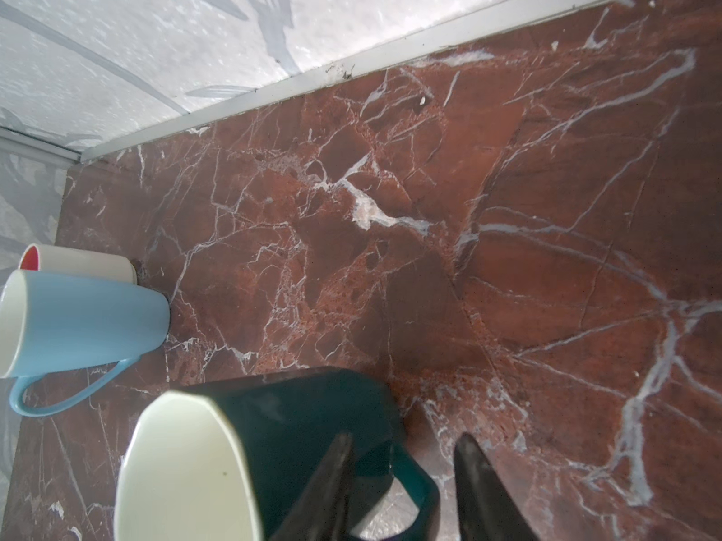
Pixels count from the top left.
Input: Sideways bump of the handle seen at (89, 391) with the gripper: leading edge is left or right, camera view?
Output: left
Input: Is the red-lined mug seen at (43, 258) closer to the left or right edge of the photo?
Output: left
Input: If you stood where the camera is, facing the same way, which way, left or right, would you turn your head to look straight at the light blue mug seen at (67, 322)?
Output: left
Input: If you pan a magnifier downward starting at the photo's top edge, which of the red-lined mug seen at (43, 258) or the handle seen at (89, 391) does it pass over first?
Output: the red-lined mug
